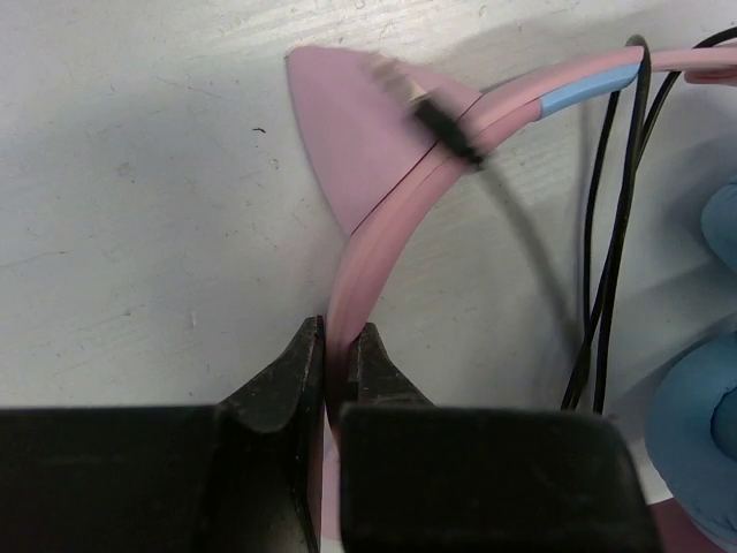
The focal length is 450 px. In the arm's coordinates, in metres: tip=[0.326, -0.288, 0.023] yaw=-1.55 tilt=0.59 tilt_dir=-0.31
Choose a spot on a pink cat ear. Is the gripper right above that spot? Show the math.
Pink cat ear: at (362, 143)
Where the gripper would land: (343, 331)
Gap right in the image ≈ 0.002 m
Gap up in the image ≈ 0.061 m
Image right, in the arm's axes = (cos(yaw), sin(yaw)) = (cos(-1.55), sin(-1.55)) = (0.021, -1.000)
Image up, in the arm's axes = (-sin(yaw), cos(yaw)) = (1.000, 0.021)
Move = gap right × image right + gap up × image up = 0.002 × (0.021, -1.000) + 0.061 × (1.000, 0.021) = (0.061, -0.001) m
New position = tip + move = (0.326, -0.288) + (0.061, -0.001) = (0.387, -0.289) m
Length of the move = √(0.061² + (-0.001)²) = 0.061 m
Lined up (within 0.02 m)? 0.061 ≥ 0.02, so no
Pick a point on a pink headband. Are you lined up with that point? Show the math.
Pink headband: at (382, 175)
Where the gripper would land: (343, 331)
Gap right in the image ≈ 0.006 m
Gap up in the image ≈ 0.053 m
Image right, in the arm's axes = (cos(yaw), sin(yaw)) = (cos(-1.55), sin(-1.55)) = (0.021, -1.000)
Image up, in the arm's axes = (-sin(yaw), cos(yaw)) = (1.000, 0.021)
Move = gap right × image right + gap up × image up = 0.006 × (0.021, -1.000) + 0.053 × (1.000, 0.021) = (0.053, -0.005) m
New position = tip + move = (0.326, -0.288) + (0.053, -0.005) = (0.379, -0.293) m
Length of the move = √(0.053² + (-0.005)²) = 0.053 m
Lined up (within 0.02 m)? 0.053 ≥ 0.02, so no
